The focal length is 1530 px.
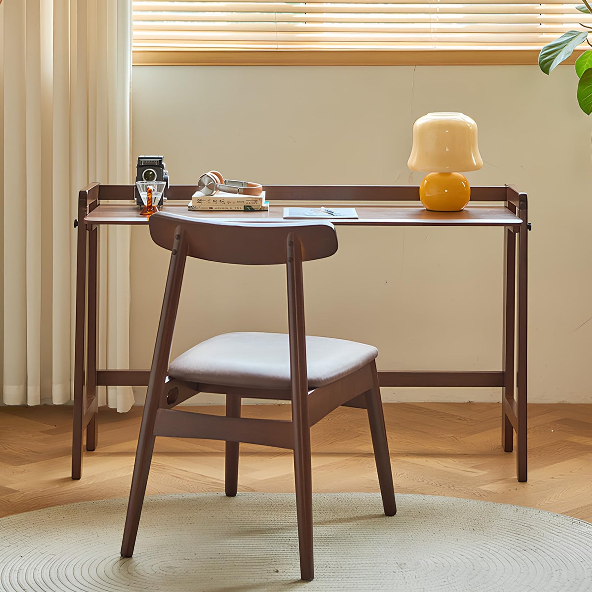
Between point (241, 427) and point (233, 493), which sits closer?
point (241, 427)

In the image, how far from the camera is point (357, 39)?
5350mm

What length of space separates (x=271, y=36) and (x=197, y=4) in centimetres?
28

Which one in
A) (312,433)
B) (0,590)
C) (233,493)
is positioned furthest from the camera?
(312,433)

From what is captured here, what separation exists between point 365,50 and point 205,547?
93.5 inches

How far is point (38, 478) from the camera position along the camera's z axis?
165 inches

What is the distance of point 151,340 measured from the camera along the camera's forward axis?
5513 mm

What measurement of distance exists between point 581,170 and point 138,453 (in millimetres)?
2703

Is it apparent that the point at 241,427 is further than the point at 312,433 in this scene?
No

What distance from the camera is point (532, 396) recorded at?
18.6ft

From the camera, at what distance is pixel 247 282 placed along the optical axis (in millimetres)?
5502

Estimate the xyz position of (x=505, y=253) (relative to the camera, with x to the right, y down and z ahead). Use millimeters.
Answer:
(646, -131, 4699)

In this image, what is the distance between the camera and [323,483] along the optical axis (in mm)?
4166

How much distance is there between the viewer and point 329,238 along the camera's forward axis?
9.95ft

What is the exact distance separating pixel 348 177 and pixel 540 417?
3.55 feet

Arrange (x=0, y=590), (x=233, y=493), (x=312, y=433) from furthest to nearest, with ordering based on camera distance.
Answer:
(x=312, y=433)
(x=233, y=493)
(x=0, y=590)

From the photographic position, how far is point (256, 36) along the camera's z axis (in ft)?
17.4

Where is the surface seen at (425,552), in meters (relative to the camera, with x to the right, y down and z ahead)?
(0.29, 0.57, 3.39)

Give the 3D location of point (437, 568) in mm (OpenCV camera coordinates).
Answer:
(301, 580, 3253)

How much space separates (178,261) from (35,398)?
224cm

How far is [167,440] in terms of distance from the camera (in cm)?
483

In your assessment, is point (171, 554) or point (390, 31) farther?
point (390, 31)

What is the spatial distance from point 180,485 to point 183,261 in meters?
1.11
